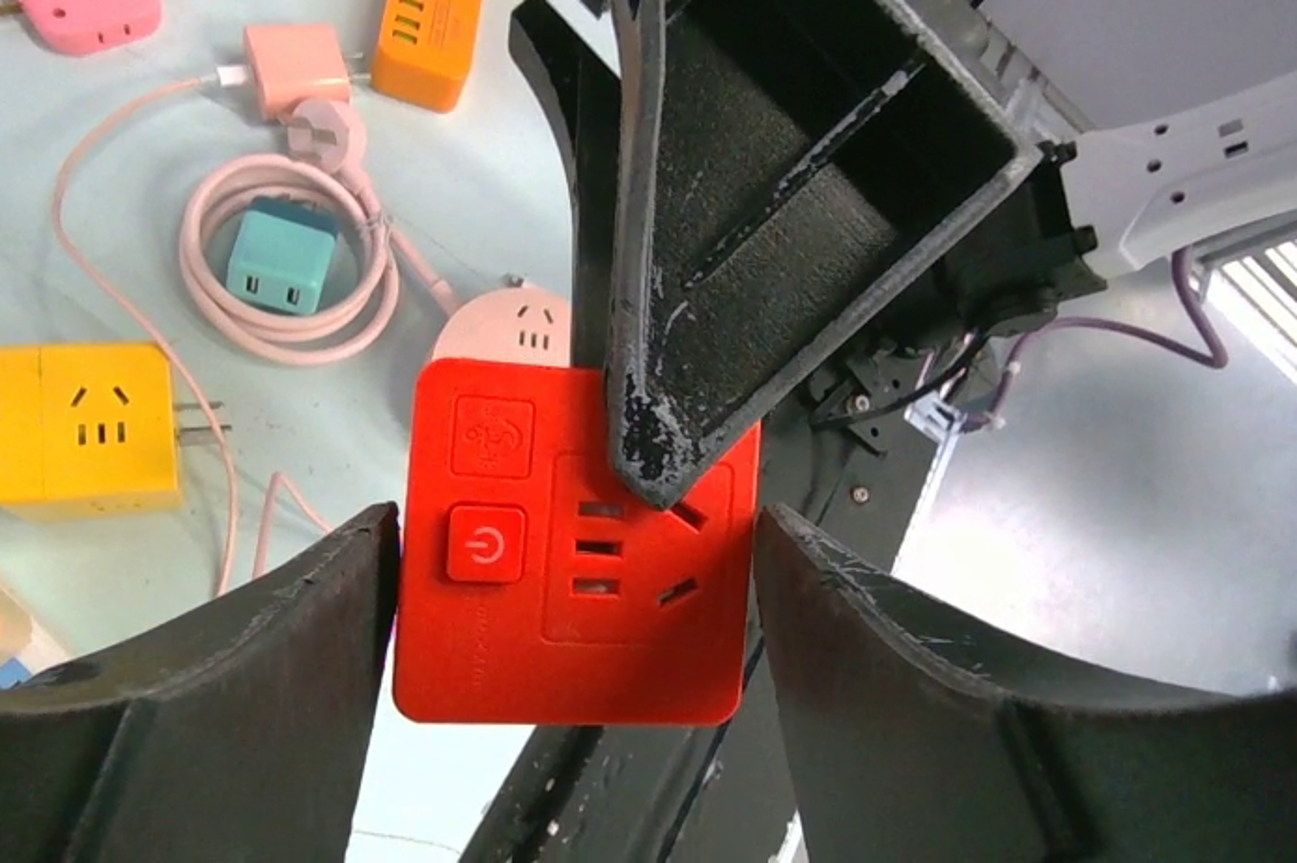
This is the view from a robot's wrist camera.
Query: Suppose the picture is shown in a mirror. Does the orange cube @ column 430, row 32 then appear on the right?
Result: Yes.
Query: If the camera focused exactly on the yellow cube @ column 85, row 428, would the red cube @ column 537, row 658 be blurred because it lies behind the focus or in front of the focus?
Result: In front of the focus.
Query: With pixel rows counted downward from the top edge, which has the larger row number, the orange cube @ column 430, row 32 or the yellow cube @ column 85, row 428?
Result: The yellow cube.
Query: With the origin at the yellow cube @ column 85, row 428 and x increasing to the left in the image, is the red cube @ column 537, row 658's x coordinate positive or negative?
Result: Negative.
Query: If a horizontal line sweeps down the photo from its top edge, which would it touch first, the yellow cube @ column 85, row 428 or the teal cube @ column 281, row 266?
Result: The teal cube.
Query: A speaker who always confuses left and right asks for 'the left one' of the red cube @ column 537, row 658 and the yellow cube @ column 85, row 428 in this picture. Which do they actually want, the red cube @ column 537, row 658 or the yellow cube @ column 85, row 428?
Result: The red cube.
